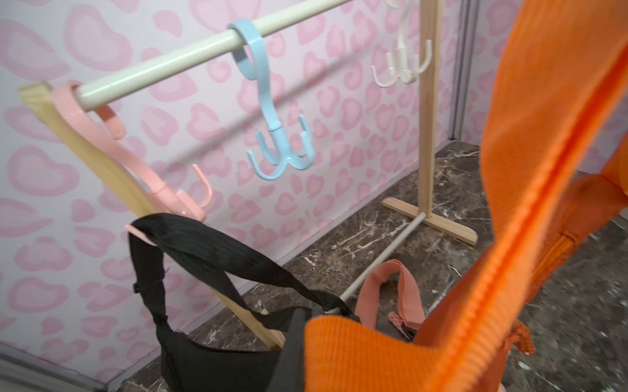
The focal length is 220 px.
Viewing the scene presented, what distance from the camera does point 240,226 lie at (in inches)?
20.32

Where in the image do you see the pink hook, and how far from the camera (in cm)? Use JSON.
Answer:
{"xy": [163, 193], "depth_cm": 16.9}

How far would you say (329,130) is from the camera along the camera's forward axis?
1.764 ft

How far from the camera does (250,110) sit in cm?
43.3

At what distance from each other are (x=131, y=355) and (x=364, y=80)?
0.811m

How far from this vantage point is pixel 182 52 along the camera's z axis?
15.4 centimetres

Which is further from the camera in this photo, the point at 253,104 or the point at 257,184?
the point at 257,184

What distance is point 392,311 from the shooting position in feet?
1.373

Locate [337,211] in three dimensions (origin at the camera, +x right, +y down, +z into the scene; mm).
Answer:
(92, 46, 657)

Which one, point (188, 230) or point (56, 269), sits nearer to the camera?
point (188, 230)

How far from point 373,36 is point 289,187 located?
375 millimetres

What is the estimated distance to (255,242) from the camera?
0.554 metres

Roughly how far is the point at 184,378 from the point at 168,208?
0.307 metres

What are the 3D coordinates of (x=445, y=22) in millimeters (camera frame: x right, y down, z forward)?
(367, -430, 581)

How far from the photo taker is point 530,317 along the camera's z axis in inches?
14.00

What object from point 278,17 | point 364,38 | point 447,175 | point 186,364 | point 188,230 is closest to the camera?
point 188,230

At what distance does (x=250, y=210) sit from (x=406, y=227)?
0.384m

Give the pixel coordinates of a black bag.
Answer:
(217, 350)

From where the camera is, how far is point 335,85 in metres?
0.502
